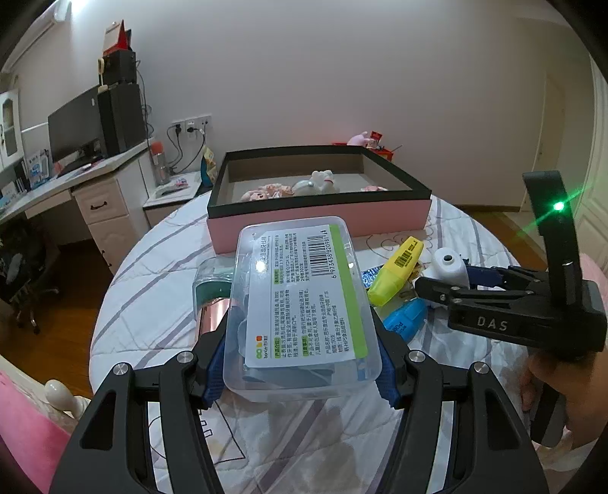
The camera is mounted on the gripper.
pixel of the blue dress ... no blue dress in this image
teal-and-copper tube (x, y) ... <211, 300>
depth reading for the point at <375, 68> ... 42.0 inches
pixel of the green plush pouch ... not in view
camera-to-point at <268, 256> distance ... 4.1 inches
round table in view ... yes
